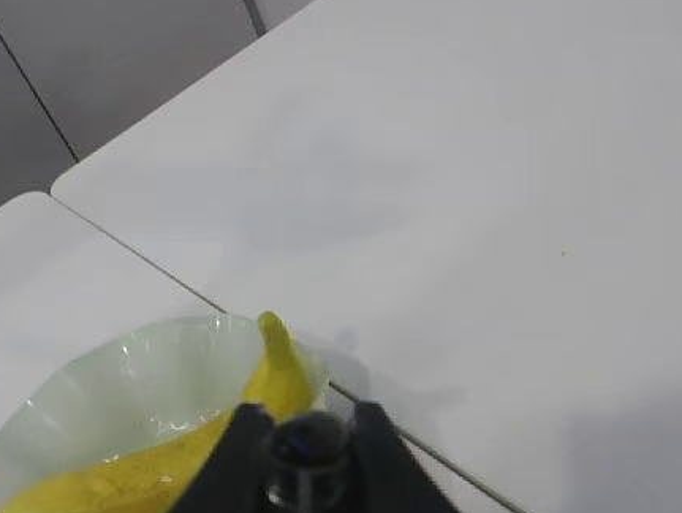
Query: Which one is closer to the lens, pixel [111, 110] or pixel [603, 179], in this image?
Result: pixel [603, 179]
Query: Which one is closer to the lens, pixel [193, 241] or pixel [659, 431], in this image?
Result: pixel [659, 431]
Query: Which one is closer to the lens, pixel [220, 16] or pixel [48, 369], in this image?
Result: pixel [48, 369]
Query: Tell me the distance between pixel [603, 179] and pixel [220, 16]. I need it in millimetres. Roughly is fine. Write numbers in words.
Result: one thousand seventy-three millimetres
Query: How far off is pixel [171, 184] from whoever took this picture? I need it in millimetres. Roughly is fine. Write numbers in words.
Result: seven hundred forty-eight millimetres
Query: Between pixel [171, 184] and pixel [111, 110], how far is it? I need it in millimetres. Roughly is fine. Write numbers in words.
Result: seven hundred sixty millimetres
Query: Give an estimate of the distance between pixel [48, 369] and pixel [193, 241]. I need it in millimetres. Roughly is fine. Write numbers in words.
Result: one hundred fifty-eight millimetres
